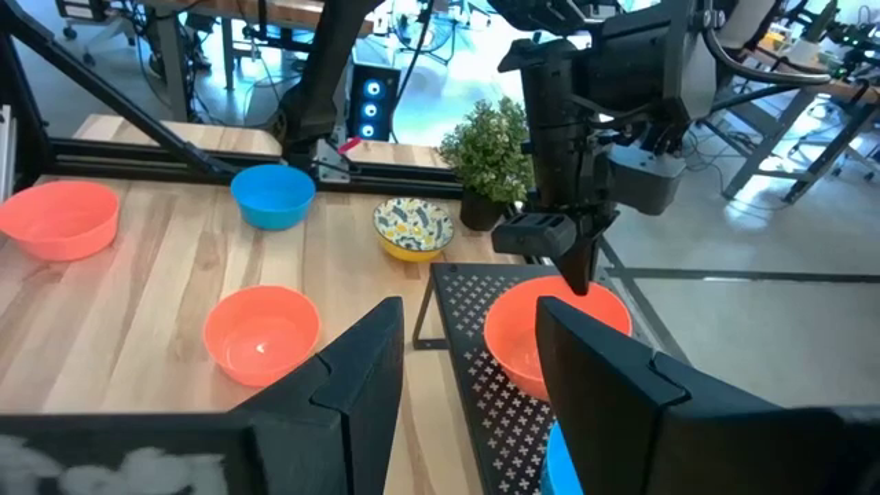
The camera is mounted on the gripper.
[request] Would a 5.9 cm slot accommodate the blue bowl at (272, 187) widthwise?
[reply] no
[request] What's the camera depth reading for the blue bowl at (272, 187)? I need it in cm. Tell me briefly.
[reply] Roughly 70.4 cm.
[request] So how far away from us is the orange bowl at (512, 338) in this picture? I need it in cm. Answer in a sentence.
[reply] I'd say 38.7 cm.
